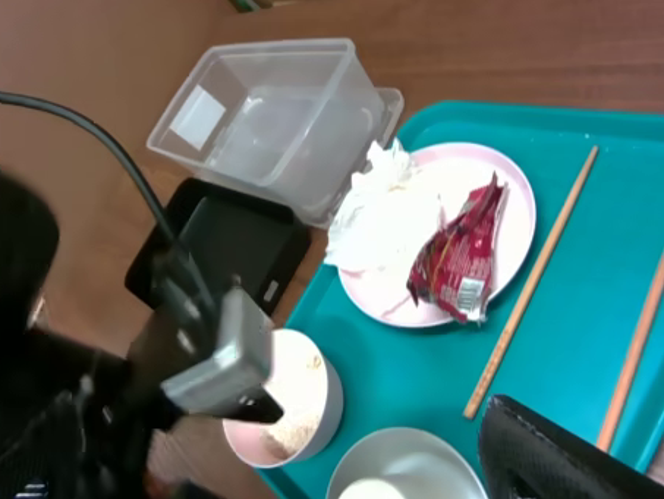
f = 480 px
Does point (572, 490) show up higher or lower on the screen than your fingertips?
lower

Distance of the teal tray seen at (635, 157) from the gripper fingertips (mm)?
398 mm

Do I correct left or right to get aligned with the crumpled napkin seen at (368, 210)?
right

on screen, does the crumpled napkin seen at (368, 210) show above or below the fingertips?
above

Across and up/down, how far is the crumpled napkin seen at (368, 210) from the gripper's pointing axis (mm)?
85 mm to the right and 92 mm down

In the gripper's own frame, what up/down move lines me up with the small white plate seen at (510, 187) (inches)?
2.1 in down

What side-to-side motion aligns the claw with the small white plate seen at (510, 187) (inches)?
7.7 in to the right

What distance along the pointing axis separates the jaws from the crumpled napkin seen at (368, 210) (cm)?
36.5 cm

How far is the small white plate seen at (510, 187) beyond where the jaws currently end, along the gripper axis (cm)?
31.8 cm

